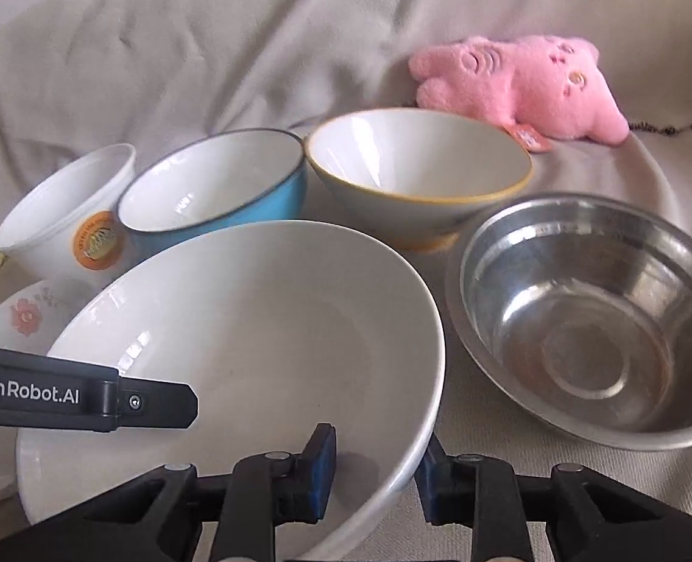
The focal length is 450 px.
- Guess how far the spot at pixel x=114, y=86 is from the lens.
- The spot at pixel x=114, y=86 sits about 468 mm away.
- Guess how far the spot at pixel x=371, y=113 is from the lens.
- The spot at pixel x=371, y=113 sits about 346 mm away.
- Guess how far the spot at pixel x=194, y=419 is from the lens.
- The spot at pixel x=194, y=419 sits about 168 mm away.
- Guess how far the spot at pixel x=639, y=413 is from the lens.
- The spot at pixel x=639, y=413 sits about 199 mm away.
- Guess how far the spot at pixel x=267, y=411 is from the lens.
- The spot at pixel x=267, y=411 sits about 166 mm away.
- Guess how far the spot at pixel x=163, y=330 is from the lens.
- The spot at pixel x=163, y=330 sits about 183 mm away.
